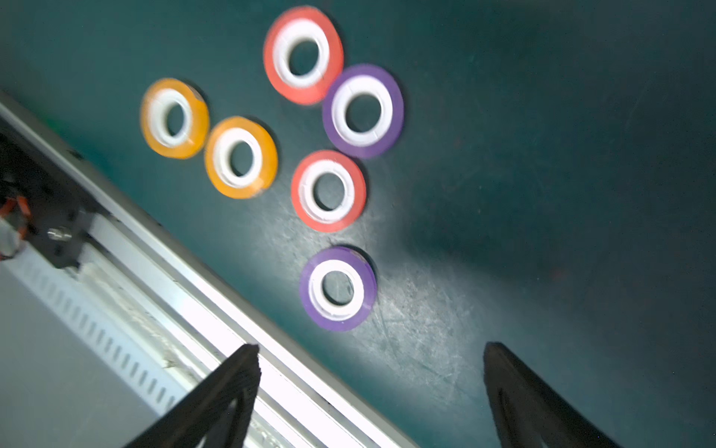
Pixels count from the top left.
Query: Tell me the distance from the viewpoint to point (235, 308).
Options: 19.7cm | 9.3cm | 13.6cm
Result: 19.7cm
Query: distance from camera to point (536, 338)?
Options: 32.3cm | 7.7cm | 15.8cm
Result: 15.8cm
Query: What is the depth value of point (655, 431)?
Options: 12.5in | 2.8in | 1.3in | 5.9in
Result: 5.9in
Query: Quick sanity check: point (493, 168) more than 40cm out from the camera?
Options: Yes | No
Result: No
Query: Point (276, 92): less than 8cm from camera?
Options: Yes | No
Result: No
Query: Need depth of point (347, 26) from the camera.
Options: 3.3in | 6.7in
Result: 6.7in
